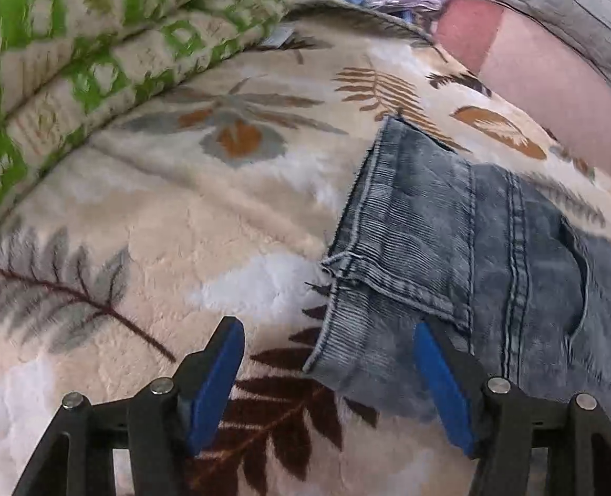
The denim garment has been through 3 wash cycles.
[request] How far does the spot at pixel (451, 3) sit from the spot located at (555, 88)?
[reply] 23.9 cm
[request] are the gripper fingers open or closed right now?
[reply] open
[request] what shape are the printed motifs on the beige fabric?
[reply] leaf and flower shapes
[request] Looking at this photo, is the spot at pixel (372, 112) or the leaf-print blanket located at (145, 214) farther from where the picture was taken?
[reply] the spot at pixel (372, 112)
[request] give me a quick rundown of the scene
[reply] A grey-blue denim garment is lying on a beige blanket printed with leaves and flowers. A green and cream patterned fabric is bunched up at the upper left, and there's something pinkish at the upper right. Two blue-padded gripper fingers reach in from the bottom.
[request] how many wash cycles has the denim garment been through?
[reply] 3 wash cycles
